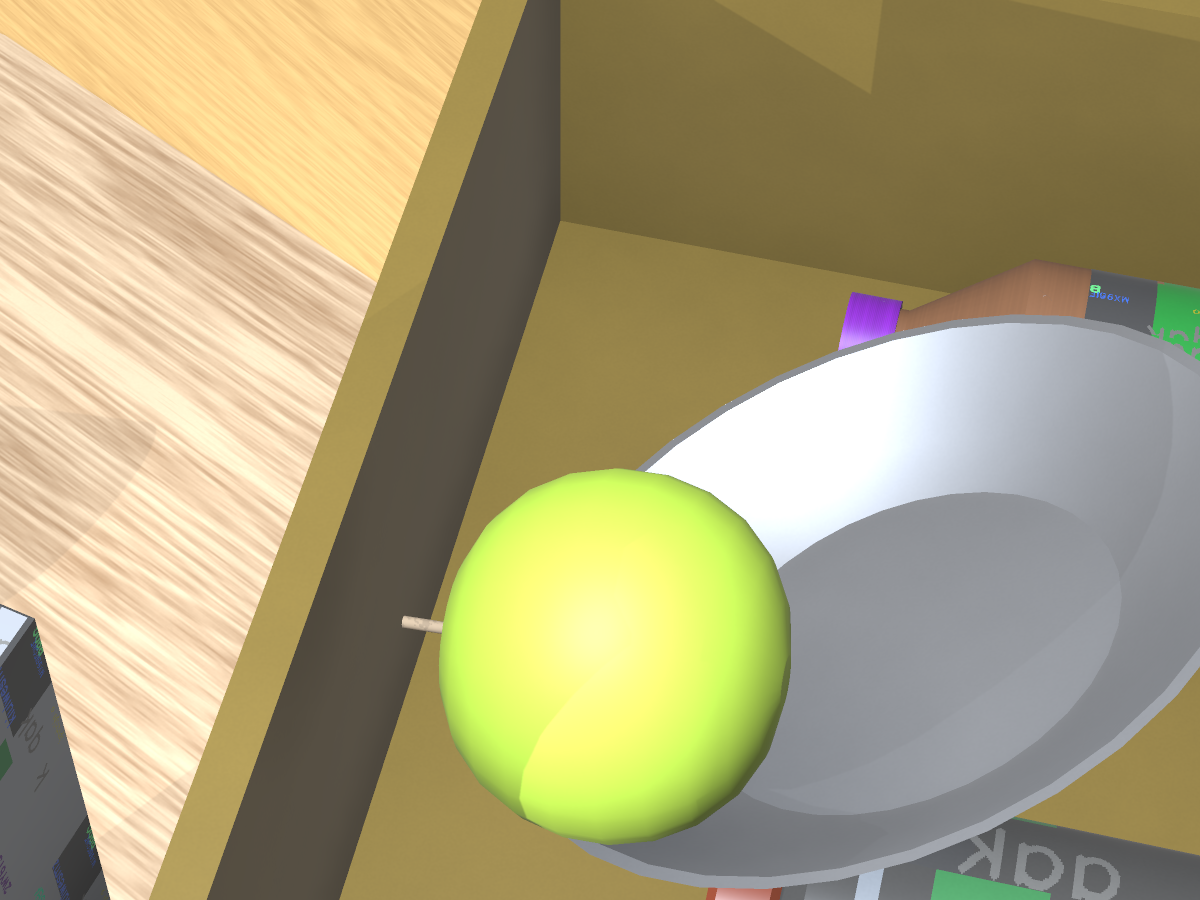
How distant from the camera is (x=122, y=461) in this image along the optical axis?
0.75m

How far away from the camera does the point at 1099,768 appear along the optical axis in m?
0.69

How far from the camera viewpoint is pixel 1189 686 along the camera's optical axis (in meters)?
0.71

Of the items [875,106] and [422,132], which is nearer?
[875,106]

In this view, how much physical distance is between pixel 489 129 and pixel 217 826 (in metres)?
0.20

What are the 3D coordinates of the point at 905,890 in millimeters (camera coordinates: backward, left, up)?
(-584, -63, -90)

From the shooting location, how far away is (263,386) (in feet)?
2.51

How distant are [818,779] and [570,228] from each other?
24.8 cm

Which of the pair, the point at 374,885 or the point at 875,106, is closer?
the point at 374,885

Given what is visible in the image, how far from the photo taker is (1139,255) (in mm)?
754

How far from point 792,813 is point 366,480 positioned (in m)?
0.12

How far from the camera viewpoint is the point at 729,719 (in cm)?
54.3

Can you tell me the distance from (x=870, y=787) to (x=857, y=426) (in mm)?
109

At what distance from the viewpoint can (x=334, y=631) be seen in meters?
0.61

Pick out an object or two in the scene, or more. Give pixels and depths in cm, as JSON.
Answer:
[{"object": "plate", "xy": [950, 584], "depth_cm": 62.3}]

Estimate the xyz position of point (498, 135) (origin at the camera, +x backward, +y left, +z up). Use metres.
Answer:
(-0.681, 0.024, 0.075)

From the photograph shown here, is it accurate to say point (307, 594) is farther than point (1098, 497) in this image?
No

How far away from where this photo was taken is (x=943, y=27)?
705 millimetres
